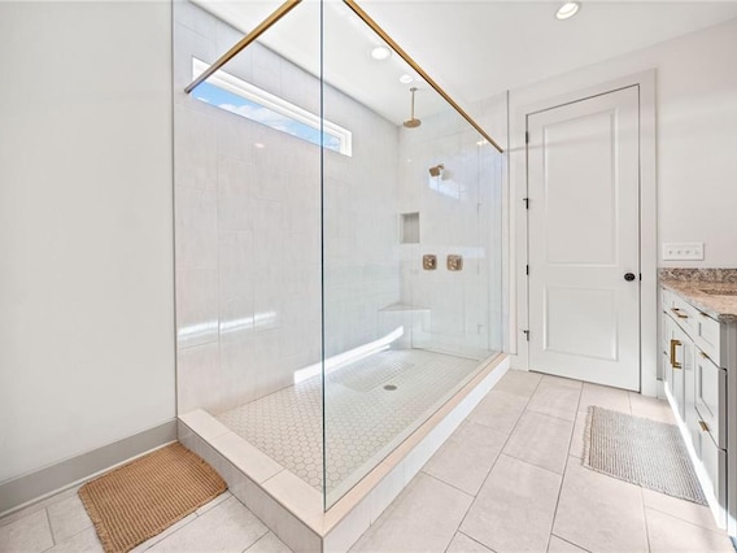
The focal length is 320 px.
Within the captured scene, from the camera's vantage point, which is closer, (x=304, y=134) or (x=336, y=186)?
(x=336, y=186)

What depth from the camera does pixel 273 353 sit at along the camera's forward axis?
2383mm

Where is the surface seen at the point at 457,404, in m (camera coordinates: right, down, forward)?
(0.57, 0.81, 1.99)

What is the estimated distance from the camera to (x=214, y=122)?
6.76 feet

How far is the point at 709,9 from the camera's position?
75.8 inches

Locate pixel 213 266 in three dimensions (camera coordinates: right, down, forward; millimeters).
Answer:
(-974, -62, 2072)

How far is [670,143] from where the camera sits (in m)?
2.21

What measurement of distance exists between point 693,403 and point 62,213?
3.01 meters

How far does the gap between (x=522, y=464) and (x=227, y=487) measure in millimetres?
1440

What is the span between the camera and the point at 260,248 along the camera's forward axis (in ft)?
7.58

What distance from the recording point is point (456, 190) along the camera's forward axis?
2688 millimetres

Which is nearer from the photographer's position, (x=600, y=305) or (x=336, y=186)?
(x=336, y=186)

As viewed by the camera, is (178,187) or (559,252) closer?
(178,187)

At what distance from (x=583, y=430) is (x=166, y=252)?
8.79 feet

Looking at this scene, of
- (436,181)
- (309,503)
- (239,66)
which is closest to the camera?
(309,503)

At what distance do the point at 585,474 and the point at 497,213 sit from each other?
7.16 ft

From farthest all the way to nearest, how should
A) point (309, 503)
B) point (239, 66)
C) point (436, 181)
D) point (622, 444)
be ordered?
point (436, 181) > point (239, 66) > point (622, 444) > point (309, 503)

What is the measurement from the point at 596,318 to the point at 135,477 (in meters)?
3.20

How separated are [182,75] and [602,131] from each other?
301cm

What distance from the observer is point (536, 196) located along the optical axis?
276cm

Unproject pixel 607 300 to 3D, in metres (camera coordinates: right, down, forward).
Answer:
(1.94, 0.19, 2.47)

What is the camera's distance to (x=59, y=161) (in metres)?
1.51

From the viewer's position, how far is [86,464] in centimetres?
158
